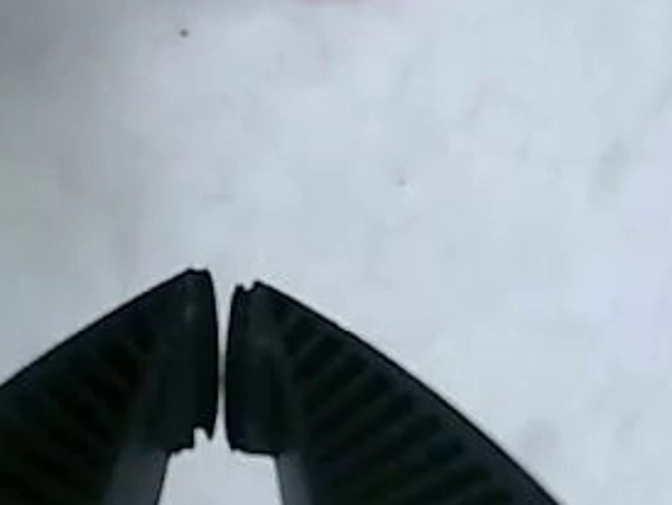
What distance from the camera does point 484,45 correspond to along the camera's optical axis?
0.184 metres

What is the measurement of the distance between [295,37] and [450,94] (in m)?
0.027

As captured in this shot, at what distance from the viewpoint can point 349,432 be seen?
10.8 cm

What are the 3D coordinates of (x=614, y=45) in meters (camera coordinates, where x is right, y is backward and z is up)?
(0.046, -0.188, 0.035)

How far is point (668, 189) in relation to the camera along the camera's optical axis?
190 mm

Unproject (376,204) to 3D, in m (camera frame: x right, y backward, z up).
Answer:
(0.007, -0.181, 0.008)

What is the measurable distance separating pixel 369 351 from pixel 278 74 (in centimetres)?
6.9

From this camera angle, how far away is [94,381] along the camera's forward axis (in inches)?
4.50

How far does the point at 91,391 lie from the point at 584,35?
112 millimetres

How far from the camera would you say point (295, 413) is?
11.1 centimetres

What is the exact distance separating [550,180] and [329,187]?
37 mm

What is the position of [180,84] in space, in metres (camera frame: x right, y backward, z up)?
(-0.025, -0.175, 0.027)

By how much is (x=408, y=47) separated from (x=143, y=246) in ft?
0.177

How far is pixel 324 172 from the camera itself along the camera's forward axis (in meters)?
0.179

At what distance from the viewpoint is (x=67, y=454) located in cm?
10.2

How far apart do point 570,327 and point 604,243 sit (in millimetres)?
15

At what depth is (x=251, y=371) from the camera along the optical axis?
0.125 meters

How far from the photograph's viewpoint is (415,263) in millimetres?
182
